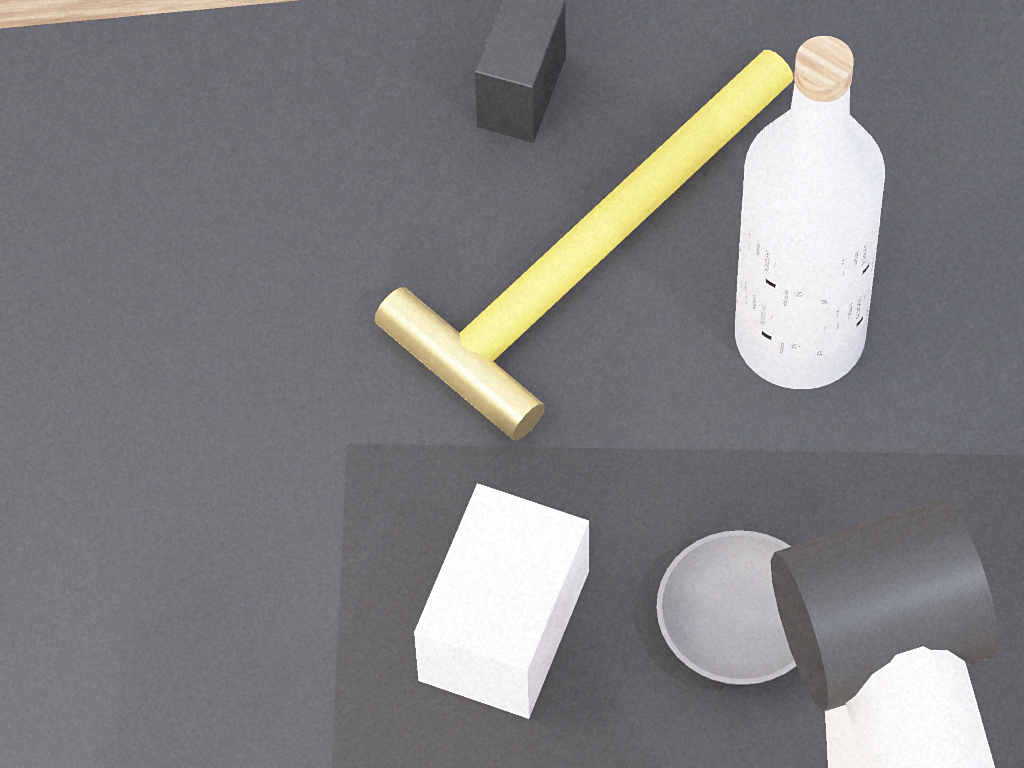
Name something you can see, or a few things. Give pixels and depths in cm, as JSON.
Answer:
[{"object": "hammer", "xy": [571, 258], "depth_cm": 258.0}, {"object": "box", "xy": [502, 600], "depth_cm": 243.5}]

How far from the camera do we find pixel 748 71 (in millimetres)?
2636

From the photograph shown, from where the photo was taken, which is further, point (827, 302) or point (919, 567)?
point (827, 302)

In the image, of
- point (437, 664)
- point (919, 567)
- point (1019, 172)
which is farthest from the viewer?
point (1019, 172)

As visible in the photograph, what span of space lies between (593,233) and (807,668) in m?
0.521

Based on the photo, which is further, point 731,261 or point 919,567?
point 731,261

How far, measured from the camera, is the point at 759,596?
2.504 metres

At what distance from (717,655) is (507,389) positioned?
0.196 m

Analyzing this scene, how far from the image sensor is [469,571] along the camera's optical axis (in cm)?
244.3

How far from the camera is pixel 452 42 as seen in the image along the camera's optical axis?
267.7cm

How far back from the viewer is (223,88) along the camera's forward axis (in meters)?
2.665

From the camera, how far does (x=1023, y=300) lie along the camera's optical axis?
102.04 inches

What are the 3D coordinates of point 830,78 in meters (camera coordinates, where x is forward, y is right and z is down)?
(2.312, 0.165, -0.158)

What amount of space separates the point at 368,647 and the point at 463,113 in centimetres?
34.9

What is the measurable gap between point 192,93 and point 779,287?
0.409 metres

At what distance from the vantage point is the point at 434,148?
104.11 inches

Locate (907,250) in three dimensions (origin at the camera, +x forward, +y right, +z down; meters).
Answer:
(2.608, 0.231, -0.078)

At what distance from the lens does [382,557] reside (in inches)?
99.33
